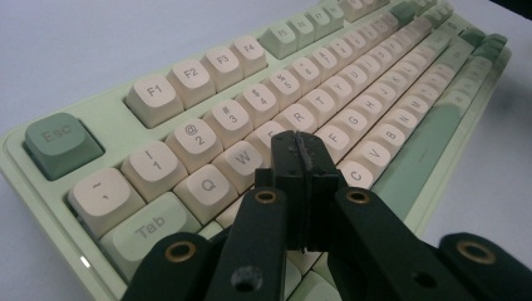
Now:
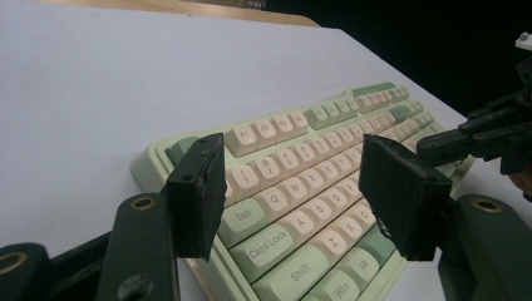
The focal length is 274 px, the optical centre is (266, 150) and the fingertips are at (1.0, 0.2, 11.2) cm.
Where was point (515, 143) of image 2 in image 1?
out of view
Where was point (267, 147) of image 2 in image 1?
[203, 100]
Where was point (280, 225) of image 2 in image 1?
[218, 224]
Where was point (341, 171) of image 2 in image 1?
[320, 114]
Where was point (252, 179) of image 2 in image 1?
[168, 162]
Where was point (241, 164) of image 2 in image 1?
[151, 141]
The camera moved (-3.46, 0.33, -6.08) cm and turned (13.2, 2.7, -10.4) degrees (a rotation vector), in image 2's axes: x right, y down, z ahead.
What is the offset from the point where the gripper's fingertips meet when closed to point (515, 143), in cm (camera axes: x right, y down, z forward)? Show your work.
Same point in image 1: out of view, so can't triangulate
Depth ~ 21.3 cm
Right of the camera ~ 19.6 cm
Down from the camera ~ -0.6 cm
Offset = (right, down, depth) - fingertips = (19.6, -0.6, 21.3) - (1.0, 0.2, 11.2) = (18.6, -0.8, 10.1) cm
Between the fingers? no
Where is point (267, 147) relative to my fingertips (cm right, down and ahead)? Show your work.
Same point in image 1: (203, 100)
Lens distortion: small
Without the rotation = (203, 100) rotated by (-13.2, -2.7, 10.4) degrees = (195, 152)
Shift in x = 195 - 267 = -72 px
Pixels from centre = 195 - 266 = -71 px
Depth = (focal length * move right - pixels from centre * move ahead) / shift = (274 * (-3.46) - (-71) * (-6.08)) / (-72) = (-948.04 - 431.68) / (-72) = -1379.72 / (-72) = 19.2 cm
Right of the camera = (x - centre x) * depth / focal length = (267 - 266) * 19.2 / 274 = 0.1 cm
Down from the camera = (y - centre y) * depth / focal length = (147 - 150) * 19.2 / 274 = -0.2 cm
Offset = (right, down, depth) - fingertips = (0.1, -0.2, 19.2) - (1.0, 0.2, 11.2) = (-0.9, -0.4, 8.0) cm
Between the fingers? no
